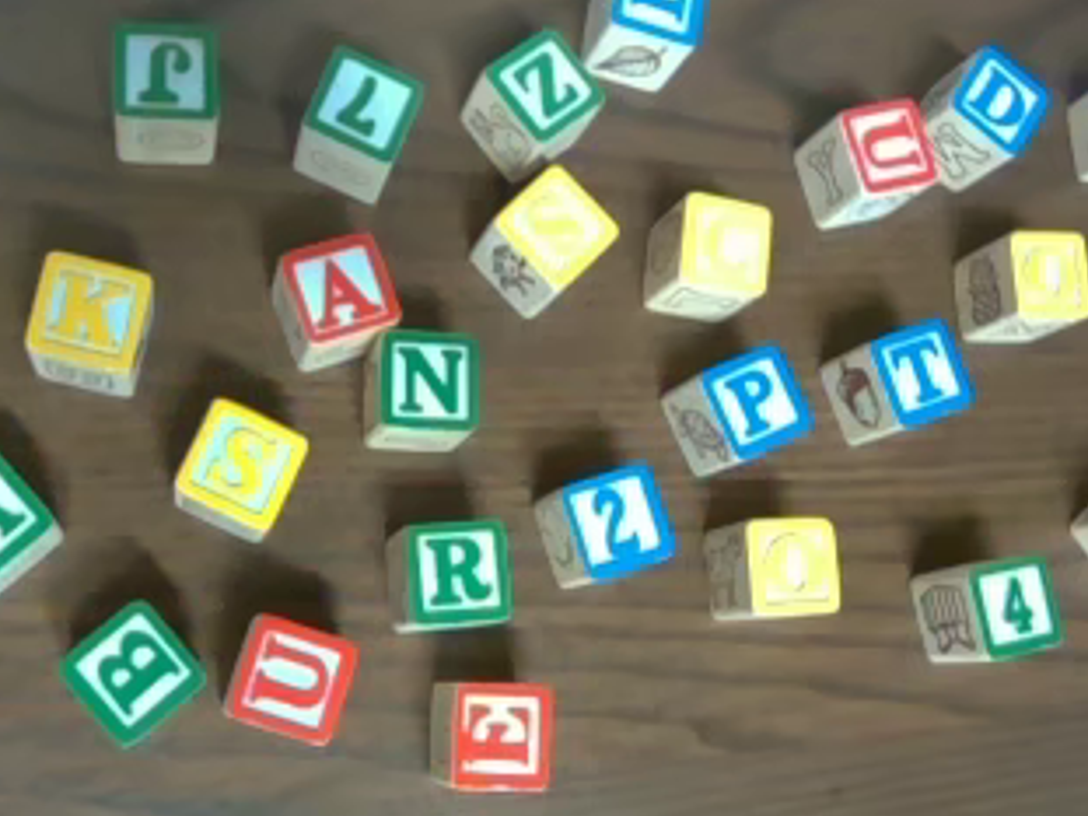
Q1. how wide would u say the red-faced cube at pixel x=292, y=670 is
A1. 3.1 cm

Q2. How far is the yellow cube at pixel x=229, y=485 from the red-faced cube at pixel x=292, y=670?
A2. 5.5 cm

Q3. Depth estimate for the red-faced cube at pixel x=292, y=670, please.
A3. 31.9 cm

